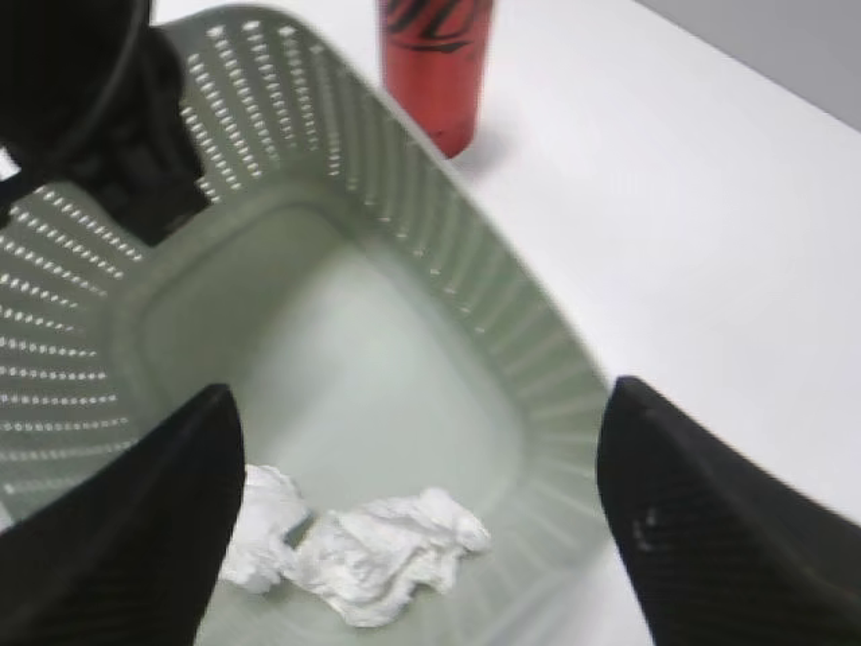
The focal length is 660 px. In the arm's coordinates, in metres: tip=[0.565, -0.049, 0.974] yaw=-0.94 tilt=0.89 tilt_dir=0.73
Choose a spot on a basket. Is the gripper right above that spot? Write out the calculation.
Basket: at (390, 350)
Where the gripper would land: (471, 540)
Error right in the image ≈ -0.035 m
Error up in the image ≈ 0.088 m
Image right, in the arm's axes = (cos(yaw), sin(yaw)) = (cos(-0.94), sin(-0.94)) = (0.590, -0.808)
Image up, in the arm's axes = (-sin(yaw), cos(yaw)) = (0.808, 0.590)
Move = error right * image right + error up * image up = -0.035 * (0.590, -0.808) + 0.088 * (0.808, 0.590) = (0.050, 0.080) m
Goal = tip + move = (0.565, -0.049) + (0.050, 0.080) = (0.615, 0.031) m
Distance to move = sqrt(0.050^2 + 0.080^2) = 0.094 m
Lined up (within 0.02 m)? 0.094 >= 0.02, so no
